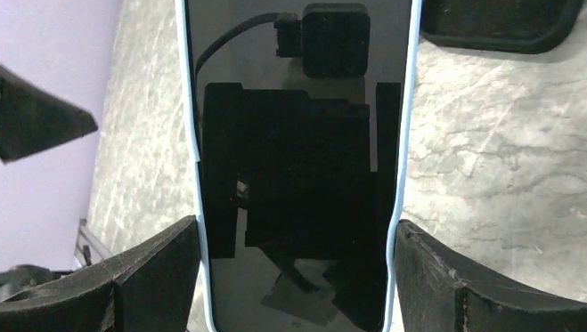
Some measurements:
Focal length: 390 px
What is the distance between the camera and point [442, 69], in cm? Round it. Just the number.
20
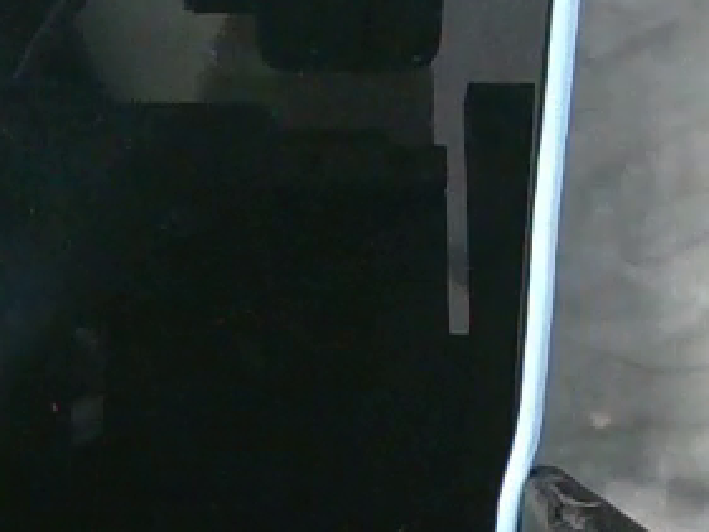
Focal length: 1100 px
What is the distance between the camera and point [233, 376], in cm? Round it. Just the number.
13
